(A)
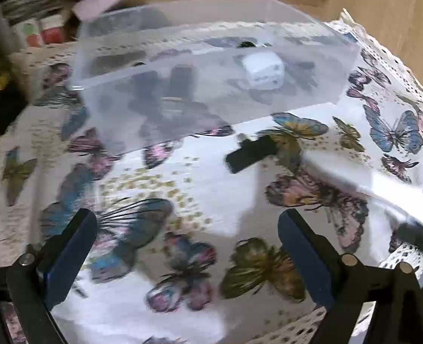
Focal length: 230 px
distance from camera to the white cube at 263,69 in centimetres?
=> about 16.0 cm
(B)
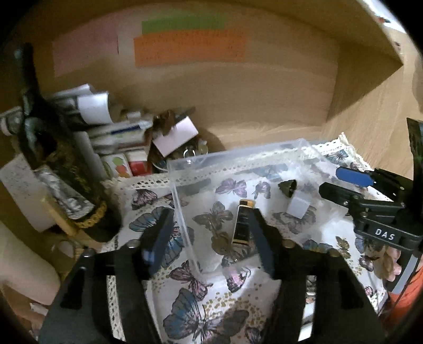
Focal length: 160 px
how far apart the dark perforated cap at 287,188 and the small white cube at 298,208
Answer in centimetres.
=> about 4.4 cm
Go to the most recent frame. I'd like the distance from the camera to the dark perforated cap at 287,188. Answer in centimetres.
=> about 25.4 cm
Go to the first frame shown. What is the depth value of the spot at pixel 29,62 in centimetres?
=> about 19.5 cm
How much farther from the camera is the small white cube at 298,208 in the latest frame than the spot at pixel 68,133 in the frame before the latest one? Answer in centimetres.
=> 3.9 cm
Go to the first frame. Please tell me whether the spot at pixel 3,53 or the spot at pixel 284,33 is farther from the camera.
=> the spot at pixel 284,33
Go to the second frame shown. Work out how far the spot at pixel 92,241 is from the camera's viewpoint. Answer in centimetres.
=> about 19.6 cm
